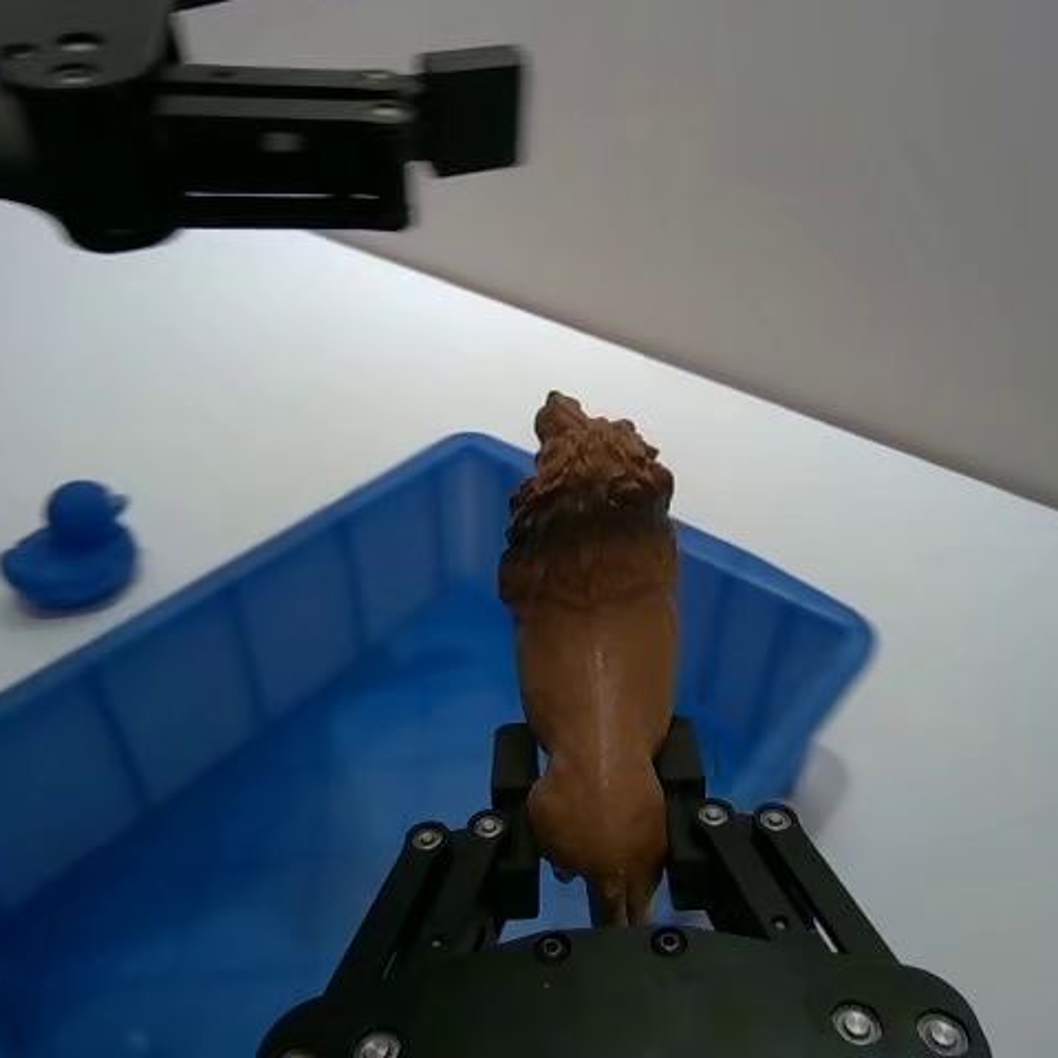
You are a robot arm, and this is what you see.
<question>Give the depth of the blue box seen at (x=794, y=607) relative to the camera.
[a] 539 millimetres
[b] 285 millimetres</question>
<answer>b</answer>
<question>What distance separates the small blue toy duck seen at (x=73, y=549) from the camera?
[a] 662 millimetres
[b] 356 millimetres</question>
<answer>b</answer>
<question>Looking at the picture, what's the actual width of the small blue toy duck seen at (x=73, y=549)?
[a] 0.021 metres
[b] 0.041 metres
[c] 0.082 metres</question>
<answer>b</answer>
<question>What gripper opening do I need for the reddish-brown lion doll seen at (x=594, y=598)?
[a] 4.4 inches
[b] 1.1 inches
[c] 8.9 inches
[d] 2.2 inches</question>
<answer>b</answer>
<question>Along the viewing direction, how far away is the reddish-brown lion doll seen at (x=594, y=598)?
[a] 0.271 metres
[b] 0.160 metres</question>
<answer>b</answer>
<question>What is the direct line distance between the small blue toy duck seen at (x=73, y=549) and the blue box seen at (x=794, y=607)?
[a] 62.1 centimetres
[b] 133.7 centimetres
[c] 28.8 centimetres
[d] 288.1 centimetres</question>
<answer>c</answer>
